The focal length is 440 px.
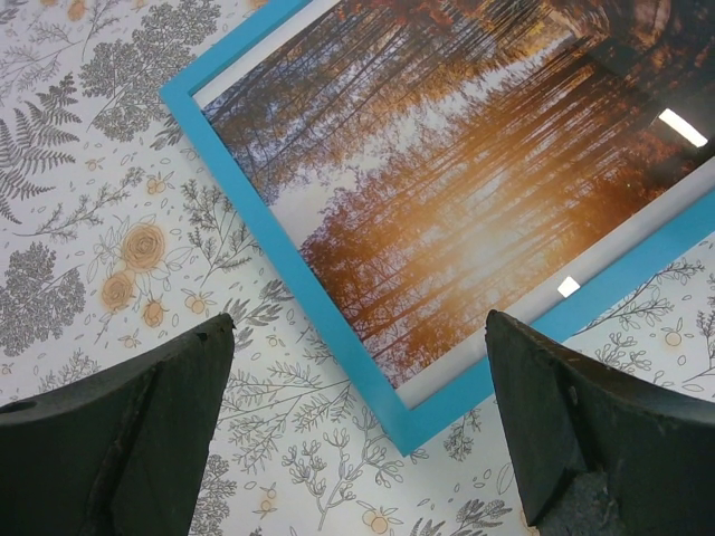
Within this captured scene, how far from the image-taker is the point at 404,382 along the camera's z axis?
28.8 centimetres

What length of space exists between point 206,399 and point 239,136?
26.4 cm

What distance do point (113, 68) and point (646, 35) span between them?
0.43 m

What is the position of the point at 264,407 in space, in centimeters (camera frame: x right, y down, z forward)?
(-7.2, 9.9, 31.3)

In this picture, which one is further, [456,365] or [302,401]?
[302,401]

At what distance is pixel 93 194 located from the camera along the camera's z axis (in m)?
0.37

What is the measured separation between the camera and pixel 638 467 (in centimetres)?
6.7

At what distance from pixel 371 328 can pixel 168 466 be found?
0.20 m

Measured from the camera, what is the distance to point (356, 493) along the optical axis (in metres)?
0.29

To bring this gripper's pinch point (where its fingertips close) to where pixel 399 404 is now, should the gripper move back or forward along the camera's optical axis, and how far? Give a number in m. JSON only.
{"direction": "forward", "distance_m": 0.133}

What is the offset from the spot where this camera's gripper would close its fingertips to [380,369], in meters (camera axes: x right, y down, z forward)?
(0.013, 0.047, 0.143)

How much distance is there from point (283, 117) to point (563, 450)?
0.31 metres

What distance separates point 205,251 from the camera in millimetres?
342

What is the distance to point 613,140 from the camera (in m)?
0.29

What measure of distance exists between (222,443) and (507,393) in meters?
0.25

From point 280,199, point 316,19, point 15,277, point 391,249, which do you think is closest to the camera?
point 391,249

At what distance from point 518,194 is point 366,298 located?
4.90 inches

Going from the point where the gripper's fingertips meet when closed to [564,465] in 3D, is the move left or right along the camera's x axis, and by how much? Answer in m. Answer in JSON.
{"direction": "right", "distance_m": 0.045}

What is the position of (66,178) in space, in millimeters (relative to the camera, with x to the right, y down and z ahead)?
(-260, -80, 378)

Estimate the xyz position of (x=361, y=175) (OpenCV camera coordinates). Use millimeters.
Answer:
(-2, -68, 317)

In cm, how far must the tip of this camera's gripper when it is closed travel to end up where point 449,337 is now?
15.2

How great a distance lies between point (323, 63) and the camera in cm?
33.9

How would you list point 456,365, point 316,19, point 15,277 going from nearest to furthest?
point 456,365, point 316,19, point 15,277

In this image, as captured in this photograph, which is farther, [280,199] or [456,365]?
[280,199]

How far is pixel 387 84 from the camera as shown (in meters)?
0.33

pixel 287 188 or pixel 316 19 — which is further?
pixel 316 19

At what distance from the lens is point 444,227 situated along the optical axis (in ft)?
0.98
